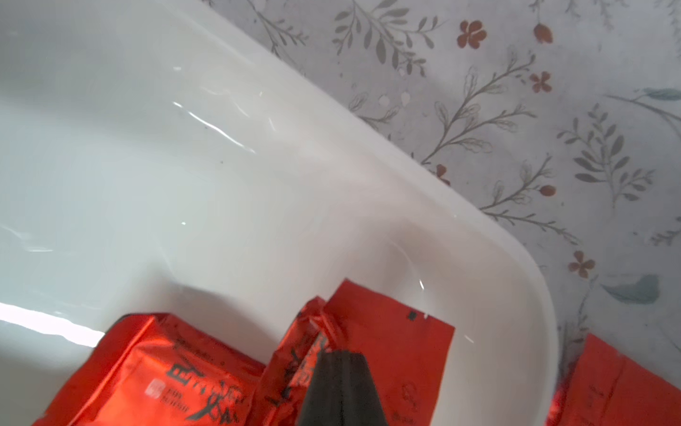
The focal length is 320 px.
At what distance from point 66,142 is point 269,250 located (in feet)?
0.330

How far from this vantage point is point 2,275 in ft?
0.467

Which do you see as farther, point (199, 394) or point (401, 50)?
point (401, 50)

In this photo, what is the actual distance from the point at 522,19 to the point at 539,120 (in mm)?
55

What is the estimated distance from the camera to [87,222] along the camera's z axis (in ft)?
0.463

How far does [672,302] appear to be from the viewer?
16.4 centimetres

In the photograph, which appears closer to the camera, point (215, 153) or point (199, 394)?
point (199, 394)

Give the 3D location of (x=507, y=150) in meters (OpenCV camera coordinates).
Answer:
(0.091, -0.032, 0.173)

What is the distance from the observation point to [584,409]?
6.09 inches

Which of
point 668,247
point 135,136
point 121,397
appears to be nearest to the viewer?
point 121,397

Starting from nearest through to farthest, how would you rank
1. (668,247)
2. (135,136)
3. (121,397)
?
(121,397) → (135,136) → (668,247)

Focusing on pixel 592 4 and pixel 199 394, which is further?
pixel 592 4

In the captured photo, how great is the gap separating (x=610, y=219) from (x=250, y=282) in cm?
18.6

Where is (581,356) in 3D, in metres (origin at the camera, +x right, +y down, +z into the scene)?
(0.116, 0.064, 0.158)

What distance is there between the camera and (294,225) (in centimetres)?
15.8

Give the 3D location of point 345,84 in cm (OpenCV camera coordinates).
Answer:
(0.3, -7.0, 18.0)

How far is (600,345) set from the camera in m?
0.158

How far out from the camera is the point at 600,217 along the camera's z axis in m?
0.168

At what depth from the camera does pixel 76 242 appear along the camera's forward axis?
0.145 m

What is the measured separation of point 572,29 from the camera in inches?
6.80

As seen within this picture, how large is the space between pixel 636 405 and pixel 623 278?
0.179ft

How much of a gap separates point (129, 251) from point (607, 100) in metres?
0.249

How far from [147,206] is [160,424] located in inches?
3.12
